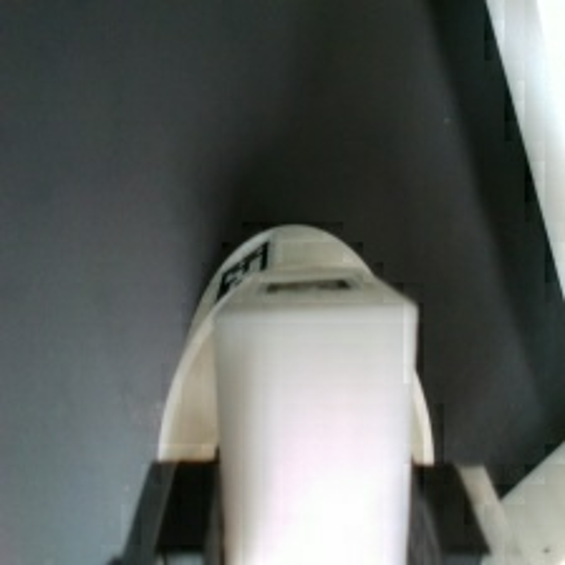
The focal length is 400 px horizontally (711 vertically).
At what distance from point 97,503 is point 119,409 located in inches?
1.21

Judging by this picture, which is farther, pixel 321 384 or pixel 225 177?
pixel 225 177

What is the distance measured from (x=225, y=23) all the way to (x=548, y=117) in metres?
0.112

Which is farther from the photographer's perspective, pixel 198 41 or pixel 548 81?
pixel 198 41

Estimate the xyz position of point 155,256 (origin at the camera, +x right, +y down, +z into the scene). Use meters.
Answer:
(-0.053, -0.005, 0.162)

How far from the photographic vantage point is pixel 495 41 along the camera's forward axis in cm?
14.8

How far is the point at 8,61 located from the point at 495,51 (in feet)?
0.592

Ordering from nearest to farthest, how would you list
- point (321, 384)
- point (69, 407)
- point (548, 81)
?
1. point (321, 384)
2. point (548, 81)
3. point (69, 407)

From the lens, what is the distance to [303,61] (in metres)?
0.149

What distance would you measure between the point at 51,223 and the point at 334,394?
0.133m

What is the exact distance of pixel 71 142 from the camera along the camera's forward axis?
0.501 ft

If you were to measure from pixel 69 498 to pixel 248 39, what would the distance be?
0.463 feet

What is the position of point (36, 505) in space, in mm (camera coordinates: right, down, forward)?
(-115, 59, 184)

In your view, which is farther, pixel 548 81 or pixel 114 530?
pixel 114 530

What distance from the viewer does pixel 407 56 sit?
0.489ft

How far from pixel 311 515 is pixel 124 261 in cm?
11.3

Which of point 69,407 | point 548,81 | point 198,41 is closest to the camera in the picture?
point 548,81

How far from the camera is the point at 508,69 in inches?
5.74

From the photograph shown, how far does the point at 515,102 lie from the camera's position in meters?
0.149

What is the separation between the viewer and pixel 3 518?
18.5 centimetres

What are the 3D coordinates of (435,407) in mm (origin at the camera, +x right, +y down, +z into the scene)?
(66, 32, 178)

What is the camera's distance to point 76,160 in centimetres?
15.4

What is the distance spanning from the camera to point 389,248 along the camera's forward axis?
0.535ft
